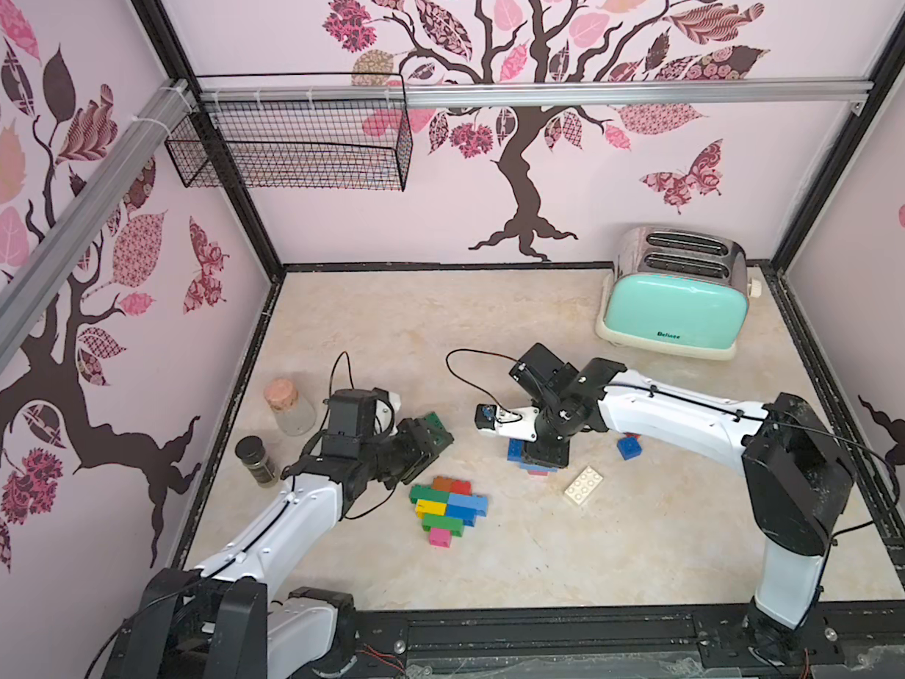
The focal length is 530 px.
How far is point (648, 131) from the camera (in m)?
1.04
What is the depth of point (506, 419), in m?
0.77
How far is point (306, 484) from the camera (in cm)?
59.2
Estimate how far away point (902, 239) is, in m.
0.89
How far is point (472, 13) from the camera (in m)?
0.86
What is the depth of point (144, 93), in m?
0.84
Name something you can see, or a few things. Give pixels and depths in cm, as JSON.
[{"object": "blue 2x3 brick", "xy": [468, 516], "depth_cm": 85.0}, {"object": "yellow lego brick", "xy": [422, 508], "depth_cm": 85.2}, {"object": "black wire basket", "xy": [287, 133], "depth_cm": 96.8}, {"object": "cork stoppered glass bottle", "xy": [294, 412], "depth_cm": 91.7}, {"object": "small dark labelled bottle", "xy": [250, 449], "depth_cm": 83.8}, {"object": "mint green toaster", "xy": [683, 292], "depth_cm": 95.7}]
